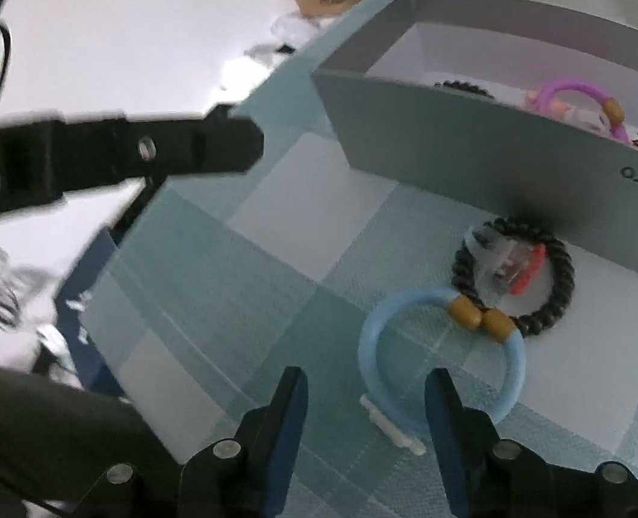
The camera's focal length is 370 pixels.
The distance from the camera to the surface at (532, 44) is 5.9 in.
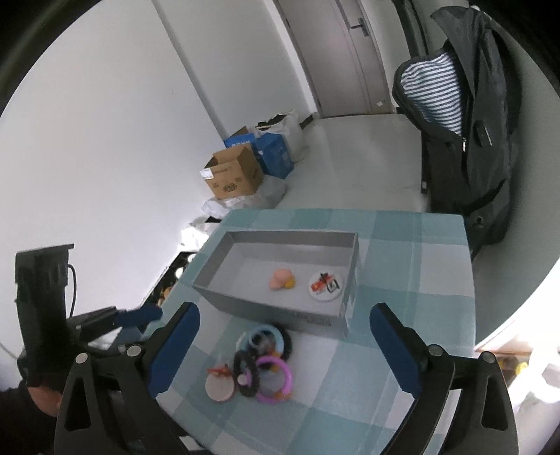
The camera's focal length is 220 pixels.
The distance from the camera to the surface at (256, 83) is 54.0 in.
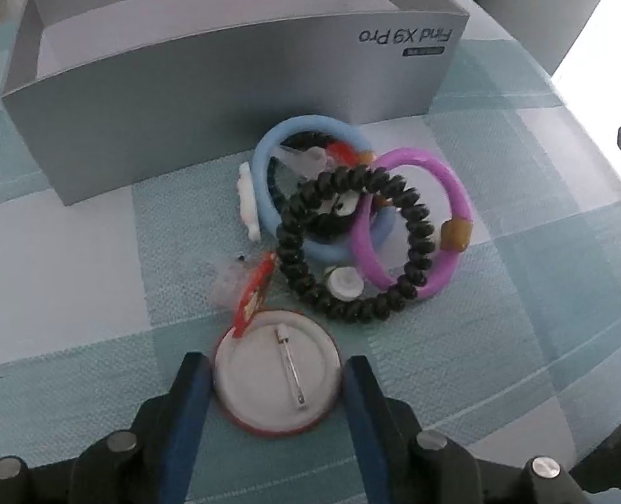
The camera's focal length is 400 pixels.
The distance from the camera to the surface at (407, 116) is 7.4 in.
